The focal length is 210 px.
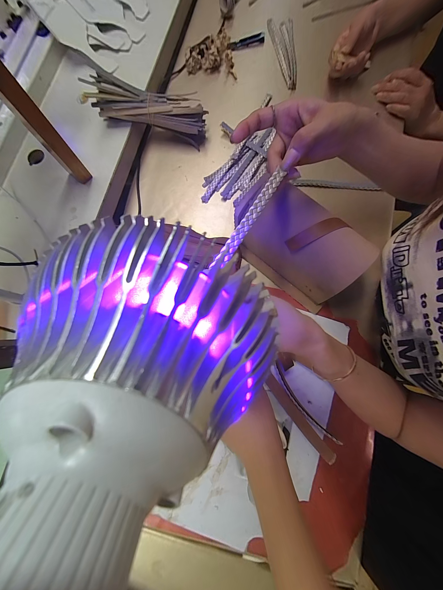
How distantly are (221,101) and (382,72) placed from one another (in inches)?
15.46

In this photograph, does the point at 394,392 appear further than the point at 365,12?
No

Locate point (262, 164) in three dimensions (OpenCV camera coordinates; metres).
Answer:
(0.085, -0.269, 0.436)

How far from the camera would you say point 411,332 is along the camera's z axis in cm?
23.2

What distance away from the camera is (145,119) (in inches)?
16.48

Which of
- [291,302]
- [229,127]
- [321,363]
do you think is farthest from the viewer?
[229,127]

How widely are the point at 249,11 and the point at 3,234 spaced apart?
759mm

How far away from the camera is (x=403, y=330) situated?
9.56 inches

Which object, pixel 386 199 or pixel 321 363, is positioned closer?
pixel 321 363

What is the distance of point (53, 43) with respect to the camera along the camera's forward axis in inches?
16.82

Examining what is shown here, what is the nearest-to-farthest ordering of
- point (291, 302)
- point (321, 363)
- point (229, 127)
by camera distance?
point (321, 363) → point (291, 302) → point (229, 127)

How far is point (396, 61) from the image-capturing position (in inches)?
19.30

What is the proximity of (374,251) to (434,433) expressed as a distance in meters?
0.21

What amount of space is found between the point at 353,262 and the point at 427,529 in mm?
371

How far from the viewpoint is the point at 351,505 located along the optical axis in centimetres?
33.2

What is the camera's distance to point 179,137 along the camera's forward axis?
0.45m

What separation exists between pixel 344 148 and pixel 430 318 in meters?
0.22

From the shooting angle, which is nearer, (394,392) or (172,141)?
(394,392)

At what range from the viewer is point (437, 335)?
0.667 feet

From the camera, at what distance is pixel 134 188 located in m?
0.46

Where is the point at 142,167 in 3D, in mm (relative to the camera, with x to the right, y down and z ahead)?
(-170, -276, 457)

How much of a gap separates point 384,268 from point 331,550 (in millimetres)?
429

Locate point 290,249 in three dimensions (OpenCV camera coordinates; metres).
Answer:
(0.105, -0.070, 0.323)
